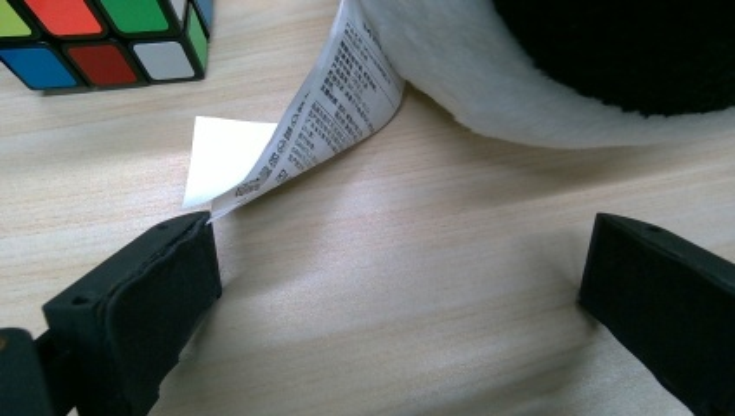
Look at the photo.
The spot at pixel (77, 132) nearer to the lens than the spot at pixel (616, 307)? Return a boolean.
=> False
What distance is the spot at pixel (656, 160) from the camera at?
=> 114 mm
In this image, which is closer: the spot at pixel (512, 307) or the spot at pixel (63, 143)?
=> The spot at pixel (512, 307)
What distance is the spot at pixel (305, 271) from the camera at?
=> 98 mm
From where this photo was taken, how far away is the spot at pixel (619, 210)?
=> 106 mm
